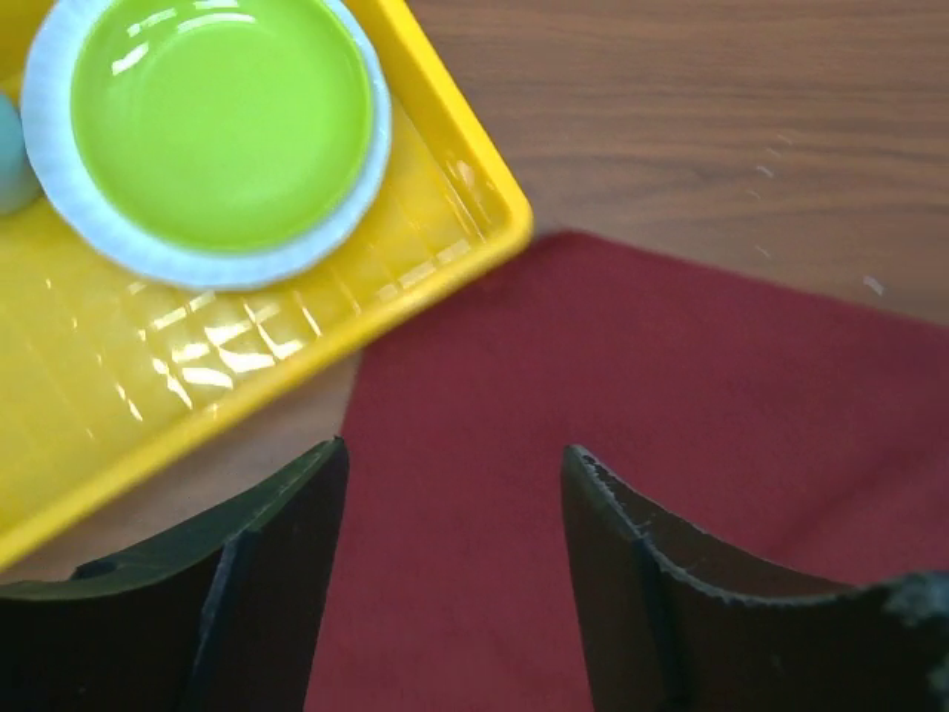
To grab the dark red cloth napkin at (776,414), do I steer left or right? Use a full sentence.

Measured against the claw, the dark red cloth napkin at (776,414) lies right.

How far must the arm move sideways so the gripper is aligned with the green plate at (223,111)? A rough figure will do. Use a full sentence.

The TCP must translate sideways to align with the green plate at (223,111), by 129 millimeters to the left.

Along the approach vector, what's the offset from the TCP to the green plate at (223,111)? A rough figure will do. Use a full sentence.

The gripper's remaining advance to be level with the green plate at (223,111) is 221 millimeters.

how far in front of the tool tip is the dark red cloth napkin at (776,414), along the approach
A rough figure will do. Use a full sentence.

To be level with the dark red cloth napkin at (776,414), the gripper must still advance 147 millimeters.

